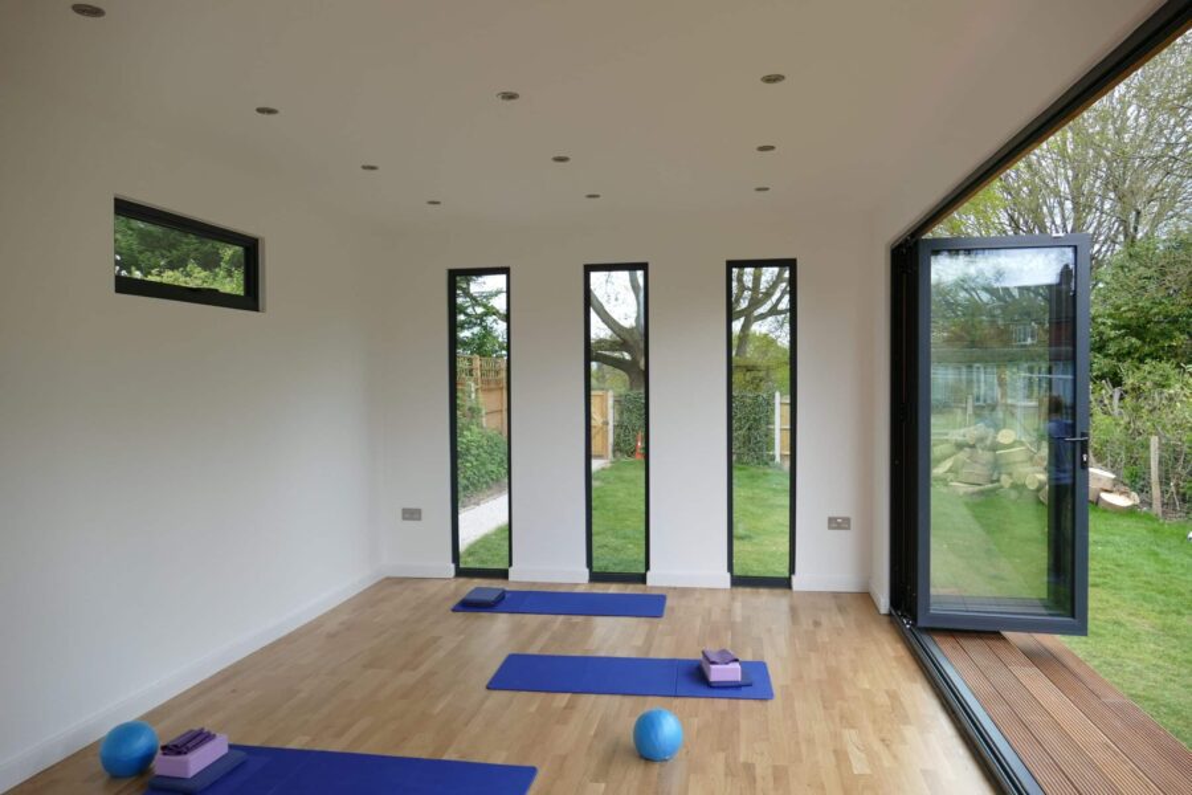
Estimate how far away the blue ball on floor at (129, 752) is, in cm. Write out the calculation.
Endpoints: (99, 749), (158, 749)
Physical size ≈ 22.2 cm
Size in pixels = 158 - 99 = 59 px
Focal length ≈ 790 px
Distance = focal length * physical size / size in pixels = 790 * 22.2 / 59 = 297.3 cm
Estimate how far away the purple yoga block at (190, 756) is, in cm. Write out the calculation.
Endpoints: (154, 775), (223, 734)
Physical size ≈ 29.9 cm
Size in pixels = sqrt((223 - 154)^2 + (775 - 734)^2) = 80 px
Distance = focal length * physical size / size in pixels = 790 * 29.9 / 80 = 295.3 cm
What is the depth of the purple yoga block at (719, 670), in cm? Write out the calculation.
Endpoints: (702, 671), (742, 674)
Physical size ≈ 19.4 cm
Size in pixels = sqrt((742 - 702)^2 + (674 - 671)^2) = 40 px
Distance = focal length * physical size / size in pixels = 790 * 19.4 / 40 = 383.1 cm
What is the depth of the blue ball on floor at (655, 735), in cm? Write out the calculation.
Endpoints: (657, 707), (657, 762)
Physical size ≈ 21.2 cm
Size in pixels = 762 - 707 = 55 px
Distance = focal length * physical size / size in pixels = 790 * 21.2 / 55 = 304.5 cm
